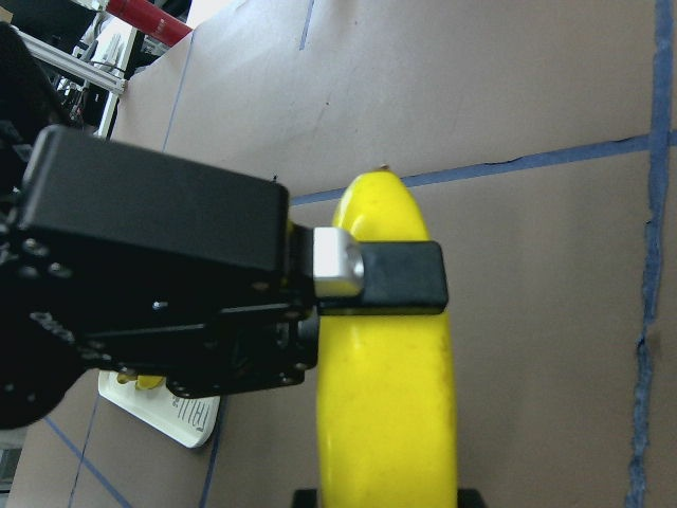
The depth of the spot at pixel 351,399 is 13.2 centimeters.
Relative to the camera, the spot at pixel 454,155 sits at a depth of 38.3 centimeters.
Along the camera's viewing axis, the spot at pixel 497,293 is 32.5 centimeters out.
A string stretched from the spot at pixel 201,340 to the spot at pixel 252,265 would measure 4.9 centimeters.
